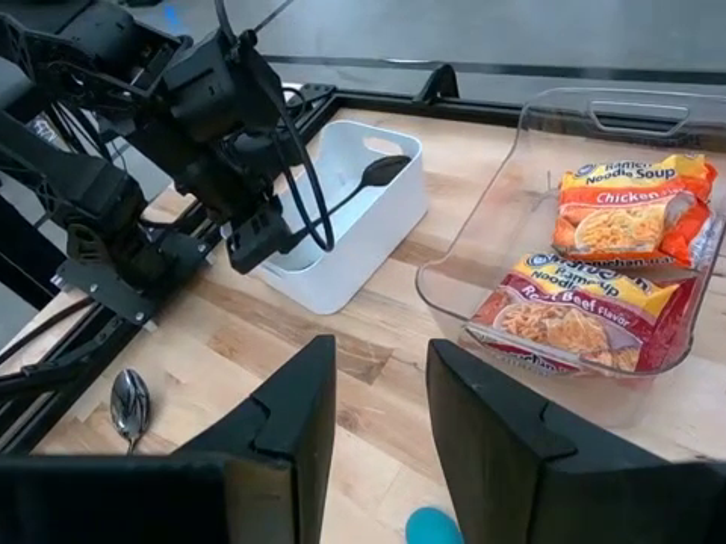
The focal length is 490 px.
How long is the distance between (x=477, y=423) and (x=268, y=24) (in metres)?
3.843

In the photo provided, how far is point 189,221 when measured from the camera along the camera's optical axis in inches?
25.34

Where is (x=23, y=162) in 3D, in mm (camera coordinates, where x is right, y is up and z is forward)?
(-314, 101, 436)

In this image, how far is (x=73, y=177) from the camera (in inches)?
18.06

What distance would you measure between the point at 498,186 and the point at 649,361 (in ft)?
0.827

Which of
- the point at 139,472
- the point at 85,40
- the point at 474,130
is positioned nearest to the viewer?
the point at 139,472

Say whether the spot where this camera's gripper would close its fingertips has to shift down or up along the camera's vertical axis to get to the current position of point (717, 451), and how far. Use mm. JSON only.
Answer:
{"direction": "down", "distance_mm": 99}

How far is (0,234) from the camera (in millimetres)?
905

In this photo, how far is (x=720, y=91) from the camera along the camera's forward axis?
1.766m

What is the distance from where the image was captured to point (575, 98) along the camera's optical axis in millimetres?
463

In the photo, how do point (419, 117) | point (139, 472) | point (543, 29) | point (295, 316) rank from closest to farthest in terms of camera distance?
1. point (139, 472)
2. point (295, 316)
3. point (419, 117)
4. point (543, 29)

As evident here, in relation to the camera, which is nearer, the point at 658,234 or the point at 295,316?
the point at 658,234

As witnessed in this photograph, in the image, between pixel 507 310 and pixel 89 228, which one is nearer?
pixel 507 310

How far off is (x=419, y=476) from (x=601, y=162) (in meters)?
0.350

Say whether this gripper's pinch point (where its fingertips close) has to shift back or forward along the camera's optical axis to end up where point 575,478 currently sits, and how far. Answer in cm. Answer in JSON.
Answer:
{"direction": "back", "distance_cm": 5.6}

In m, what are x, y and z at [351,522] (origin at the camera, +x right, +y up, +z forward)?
(-0.009, -0.188, 0.366)

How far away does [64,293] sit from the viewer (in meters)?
0.644

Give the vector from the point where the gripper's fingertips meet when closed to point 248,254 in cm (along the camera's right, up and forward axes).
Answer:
(-10.1, 3.4, 29.8)

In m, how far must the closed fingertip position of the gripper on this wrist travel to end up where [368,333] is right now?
0.362

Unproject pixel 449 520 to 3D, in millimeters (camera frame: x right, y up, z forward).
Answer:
(60, -173, 344)

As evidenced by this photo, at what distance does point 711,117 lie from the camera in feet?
1.283

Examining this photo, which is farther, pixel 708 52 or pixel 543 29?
pixel 543 29

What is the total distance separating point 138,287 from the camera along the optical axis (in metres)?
0.561

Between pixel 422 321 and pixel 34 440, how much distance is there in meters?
0.428

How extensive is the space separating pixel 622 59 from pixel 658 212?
200.9cm

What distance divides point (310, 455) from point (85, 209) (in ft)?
1.558

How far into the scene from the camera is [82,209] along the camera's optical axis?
1.503 ft
